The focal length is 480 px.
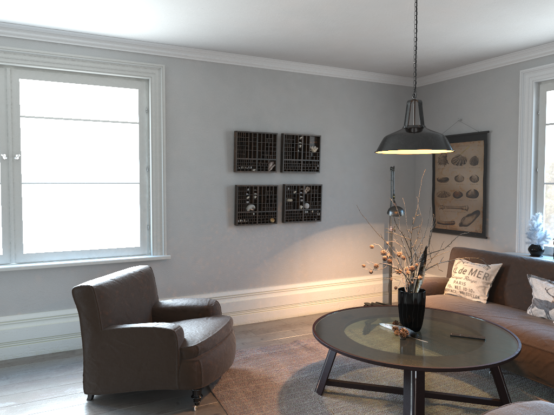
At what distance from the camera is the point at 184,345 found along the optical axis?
3.04 meters

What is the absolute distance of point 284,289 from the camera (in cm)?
518

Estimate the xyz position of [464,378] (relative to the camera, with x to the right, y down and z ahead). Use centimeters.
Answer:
(139, 129, 356)

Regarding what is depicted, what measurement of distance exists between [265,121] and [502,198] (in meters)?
2.56

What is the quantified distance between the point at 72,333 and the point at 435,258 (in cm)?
403

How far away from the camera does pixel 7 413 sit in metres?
3.04

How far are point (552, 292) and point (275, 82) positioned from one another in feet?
10.5

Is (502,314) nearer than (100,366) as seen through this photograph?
No

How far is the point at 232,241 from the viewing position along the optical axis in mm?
4898

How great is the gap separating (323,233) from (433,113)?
198 centimetres

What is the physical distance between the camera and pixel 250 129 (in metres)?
4.94

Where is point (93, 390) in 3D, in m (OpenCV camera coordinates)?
(-1.21, 1.23, 3.17)

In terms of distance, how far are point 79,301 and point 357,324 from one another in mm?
1873

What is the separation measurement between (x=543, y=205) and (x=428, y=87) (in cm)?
200

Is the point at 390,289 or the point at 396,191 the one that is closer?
the point at 390,289

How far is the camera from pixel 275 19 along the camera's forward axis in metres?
3.75

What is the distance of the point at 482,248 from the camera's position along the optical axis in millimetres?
5153

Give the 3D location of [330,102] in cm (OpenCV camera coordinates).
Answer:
(60, -114, 538)

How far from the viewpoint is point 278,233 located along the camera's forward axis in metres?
5.14

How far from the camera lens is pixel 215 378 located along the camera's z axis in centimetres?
317

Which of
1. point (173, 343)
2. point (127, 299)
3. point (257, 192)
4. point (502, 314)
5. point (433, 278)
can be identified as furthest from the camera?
point (257, 192)

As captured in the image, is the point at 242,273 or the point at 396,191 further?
the point at 396,191

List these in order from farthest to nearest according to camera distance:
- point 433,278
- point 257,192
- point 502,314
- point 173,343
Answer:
point 257,192 → point 433,278 → point 502,314 → point 173,343
